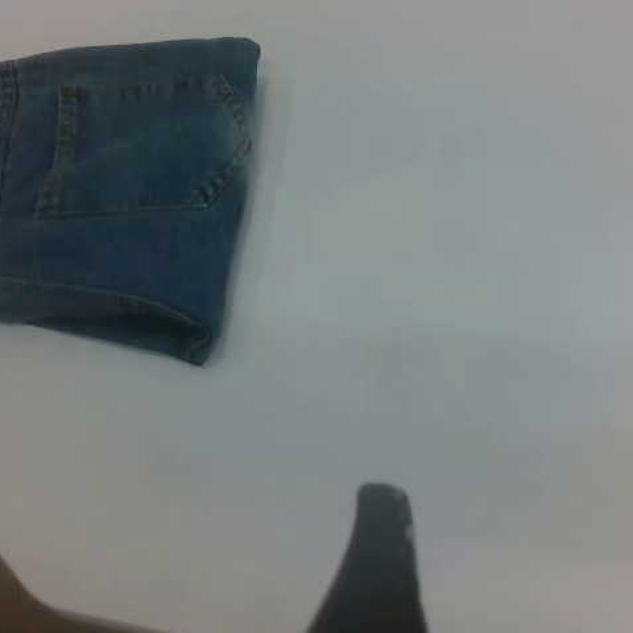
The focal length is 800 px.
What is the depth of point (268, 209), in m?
0.547
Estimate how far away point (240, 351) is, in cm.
48.9
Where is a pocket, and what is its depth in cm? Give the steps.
Position in the image: (149, 145)
Endpoints: (55, 152), (249, 139)
Span in the image = sqrt((249 - 55)^2 + (152 - 139)^2) = 194 px
Real span: about 13.6 cm
Distance = focal length * real span / span in the image = 800 * 13.6 / 194 = 56.1 cm
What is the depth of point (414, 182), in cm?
54.6
